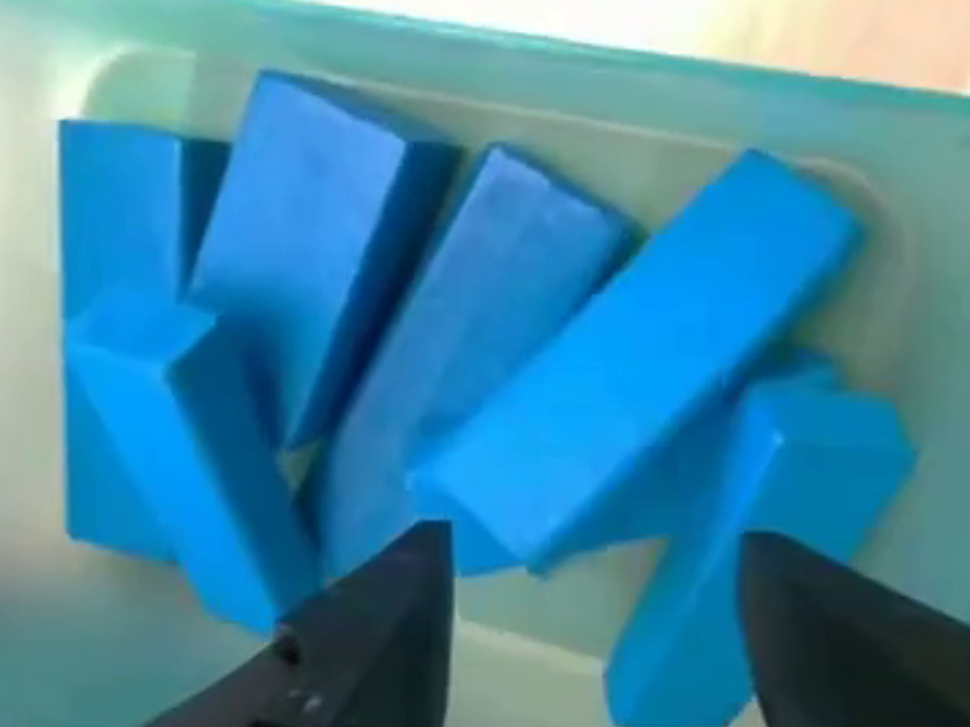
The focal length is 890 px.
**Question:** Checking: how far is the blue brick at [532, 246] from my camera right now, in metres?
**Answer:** Depth: 0.156 metres.

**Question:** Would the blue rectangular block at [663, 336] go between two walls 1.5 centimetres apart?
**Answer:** No

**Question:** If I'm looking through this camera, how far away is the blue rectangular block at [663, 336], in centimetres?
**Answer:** Depth: 14.6 centimetres.

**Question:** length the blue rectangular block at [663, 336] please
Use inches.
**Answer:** It measures roughly 3.1 inches.

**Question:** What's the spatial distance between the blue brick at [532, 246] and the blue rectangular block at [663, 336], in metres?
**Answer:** Around 0.029 metres.

